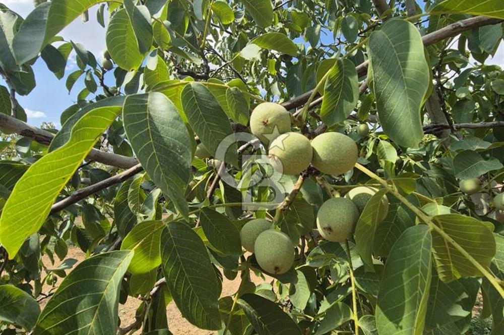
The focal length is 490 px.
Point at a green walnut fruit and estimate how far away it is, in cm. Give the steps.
Location: (333, 153)
Edges: (313, 150), (357, 156)
Size in the image = sqrt((357 - 313)^2 + (156 - 150)^2) = 44 px
Actual size ≈ 4.9 cm
Depth = focal length * actual size / size in the image = 490 * 4.9 / 44 = 54.6 cm
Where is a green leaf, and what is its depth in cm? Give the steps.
Location: (398, 79)
Edges: (393, 19), (404, 145)
Size in the image = sqrt((404 - 393)^2 + (145 - 19)^2) = 126 px
Actual size ≈ 12.2 cm
Depth = focal length * actual size / size in the image = 490 * 12.2 / 126 = 47.4 cm
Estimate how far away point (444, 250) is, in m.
0.491
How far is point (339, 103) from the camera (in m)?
0.572
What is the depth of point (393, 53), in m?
0.475
